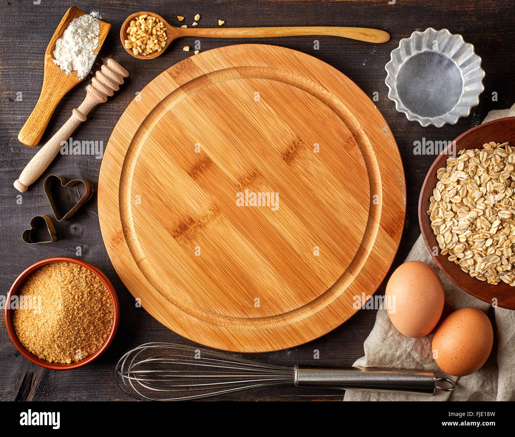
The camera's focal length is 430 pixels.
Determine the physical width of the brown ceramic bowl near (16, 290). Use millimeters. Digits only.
86
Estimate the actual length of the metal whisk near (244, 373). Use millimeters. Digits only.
269
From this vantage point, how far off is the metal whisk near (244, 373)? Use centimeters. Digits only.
34.6
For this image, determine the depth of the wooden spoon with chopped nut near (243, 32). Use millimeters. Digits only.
349
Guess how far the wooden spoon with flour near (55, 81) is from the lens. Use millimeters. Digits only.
350
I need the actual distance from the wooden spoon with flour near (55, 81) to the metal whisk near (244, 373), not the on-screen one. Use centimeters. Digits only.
28.0
